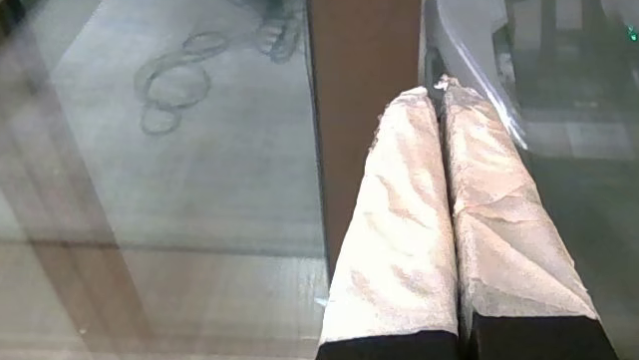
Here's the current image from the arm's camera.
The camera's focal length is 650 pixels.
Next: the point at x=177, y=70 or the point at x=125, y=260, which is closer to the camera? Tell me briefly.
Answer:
Looks like the point at x=177, y=70.
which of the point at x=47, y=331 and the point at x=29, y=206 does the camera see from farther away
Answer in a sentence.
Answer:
The point at x=47, y=331 is the farther one.
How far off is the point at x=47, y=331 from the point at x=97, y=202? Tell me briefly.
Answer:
Just about 34 cm.
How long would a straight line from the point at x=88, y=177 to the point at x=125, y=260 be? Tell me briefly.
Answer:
Looks like 16 cm.
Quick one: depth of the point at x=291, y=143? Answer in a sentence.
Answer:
I'd estimate 63 cm.
